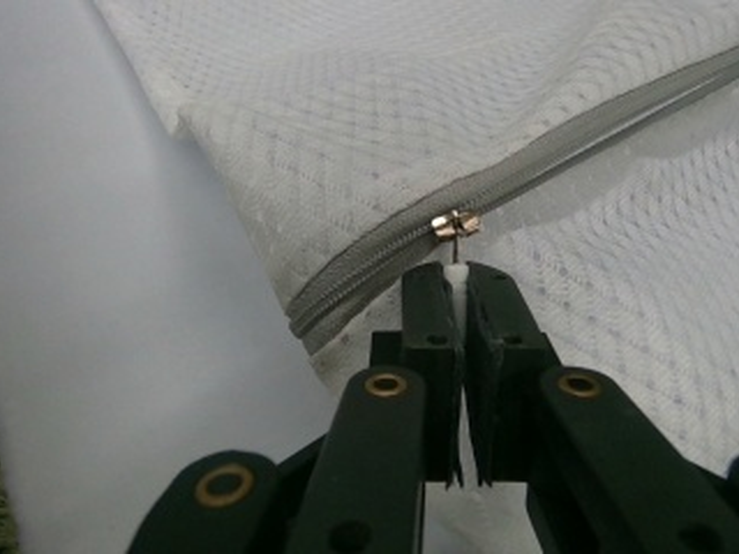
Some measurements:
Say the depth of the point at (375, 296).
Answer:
11.7 cm
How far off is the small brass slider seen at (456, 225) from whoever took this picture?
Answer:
11.5 cm
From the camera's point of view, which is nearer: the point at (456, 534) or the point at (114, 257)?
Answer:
the point at (456, 534)
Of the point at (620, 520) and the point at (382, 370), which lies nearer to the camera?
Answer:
the point at (620, 520)
